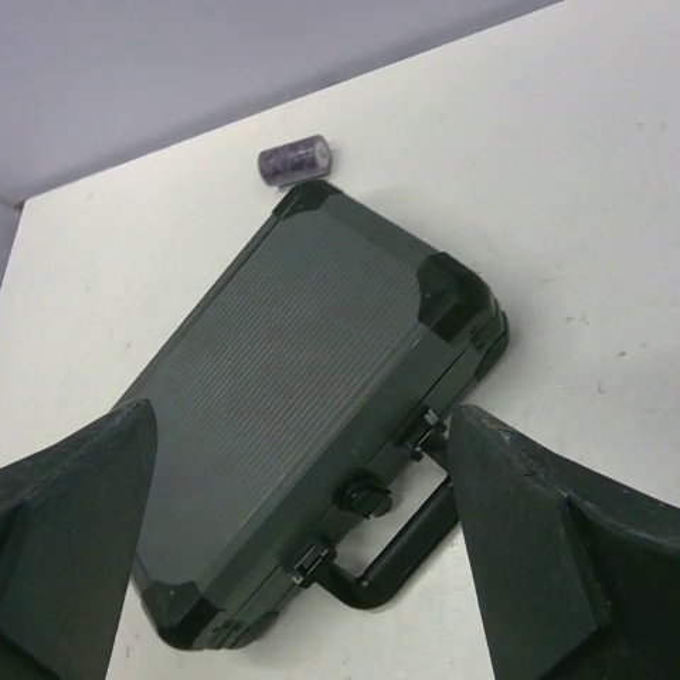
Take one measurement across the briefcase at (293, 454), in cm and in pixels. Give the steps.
Actual size ≈ 32.5 cm
Opposite edges: (155, 625), (453, 258)
Size in the image = √((453 - 155)² + (625 - 258)²) = 473 px
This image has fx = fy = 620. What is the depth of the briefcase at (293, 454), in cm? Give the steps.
Depth = focal length × actual size / size in the image = 620 × 32.5 / 473 = 42.6 cm
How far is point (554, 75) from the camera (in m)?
0.553
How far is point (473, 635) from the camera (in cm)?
41.2
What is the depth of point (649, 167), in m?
0.476
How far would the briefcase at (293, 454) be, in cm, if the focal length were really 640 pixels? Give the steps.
Depth = focal length × actual size / size in the image = 640 × 32.5 / 473 = 44.0 cm
